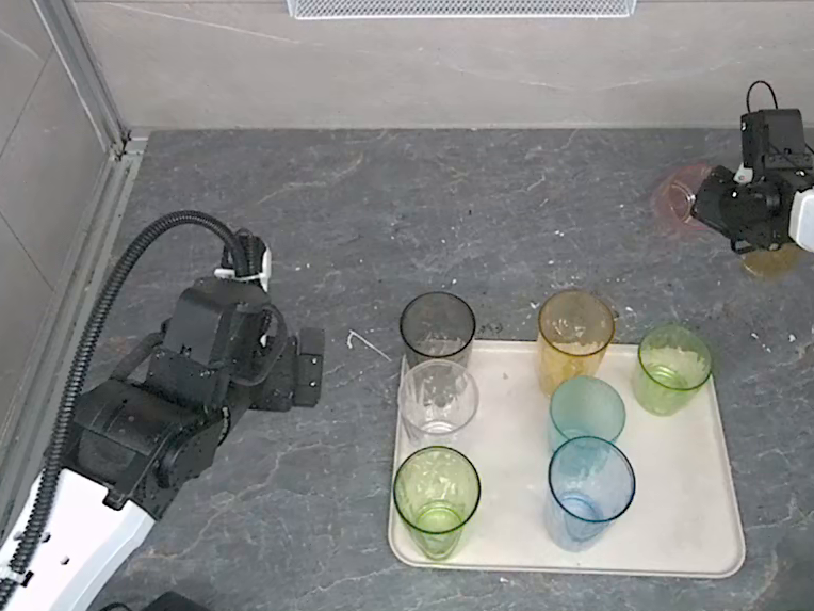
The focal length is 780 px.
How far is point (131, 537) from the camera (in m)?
0.475
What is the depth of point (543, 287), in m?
1.051
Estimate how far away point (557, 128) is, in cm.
123.4
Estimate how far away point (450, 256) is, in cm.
108.3
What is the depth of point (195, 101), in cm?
123.2
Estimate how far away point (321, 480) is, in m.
0.883
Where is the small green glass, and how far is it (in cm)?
(673, 360), 96.0 cm
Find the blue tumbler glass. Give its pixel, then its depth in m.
(586, 491), 0.857 m
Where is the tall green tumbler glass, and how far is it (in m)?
(436, 500), 0.847 m
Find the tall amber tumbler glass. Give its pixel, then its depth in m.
(571, 347), 0.830 m
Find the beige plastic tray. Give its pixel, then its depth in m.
(567, 481), 0.740 m
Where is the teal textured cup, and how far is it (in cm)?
(582, 406), 89.2 cm
